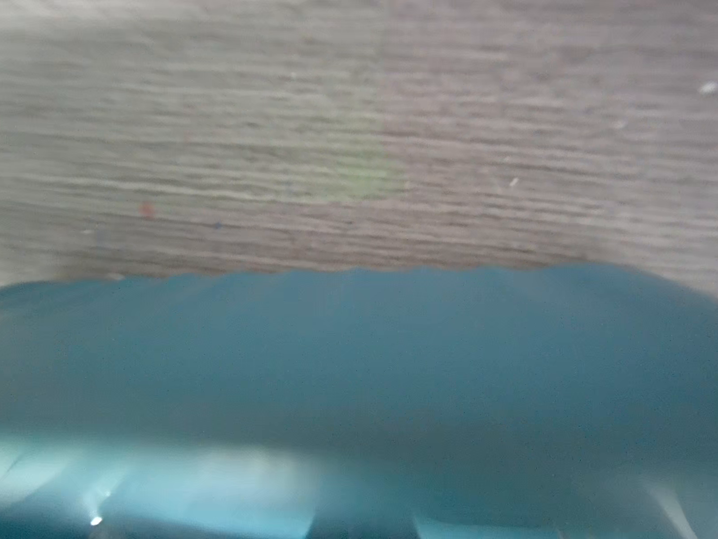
Give the depth of the point at (x=402, y=58) relative to the camera. Depth: 0.064m.
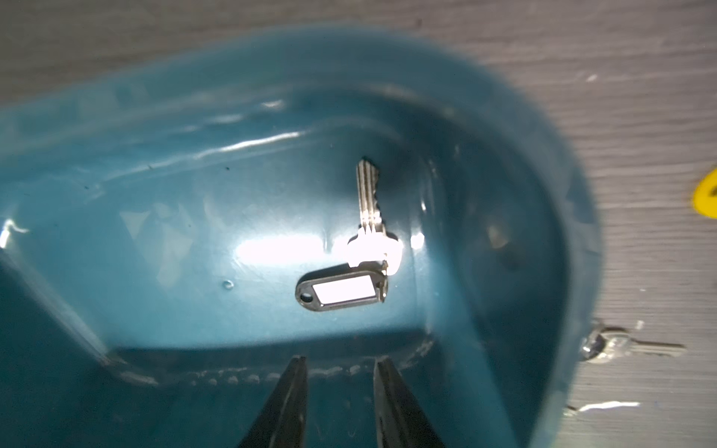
Give the depth of the point at (x=108, y=346) relative to the camera. Depth: 0.158m.
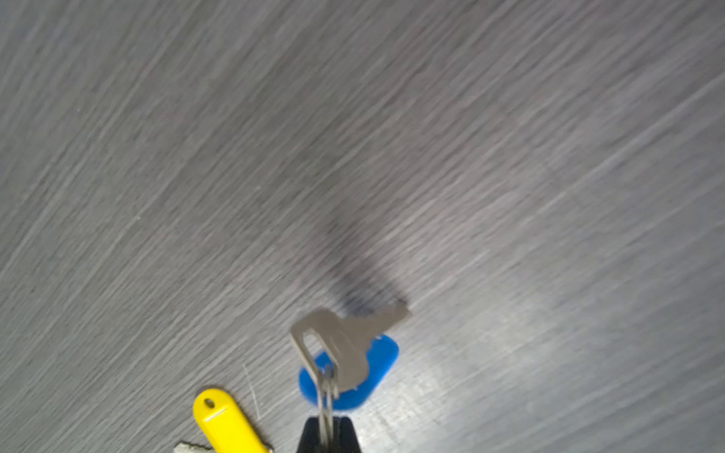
Give the depth of the point at (x=457, y=345) relative to the camera. Depth: 0.129m.
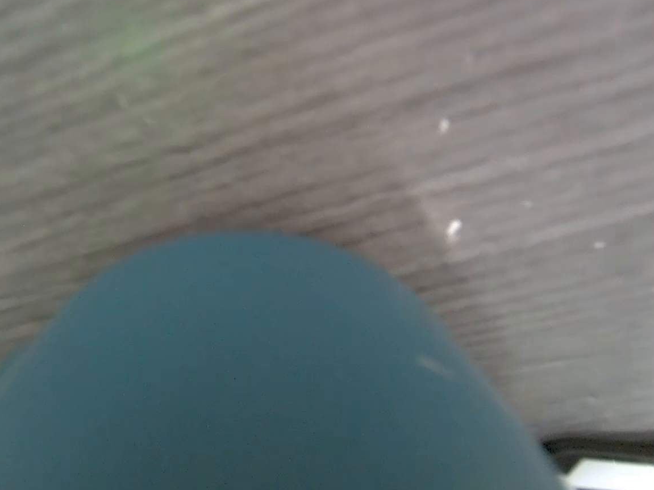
Give the depth of the point at (x=524, y=75) relative to the camera. Depth: 0.059m.
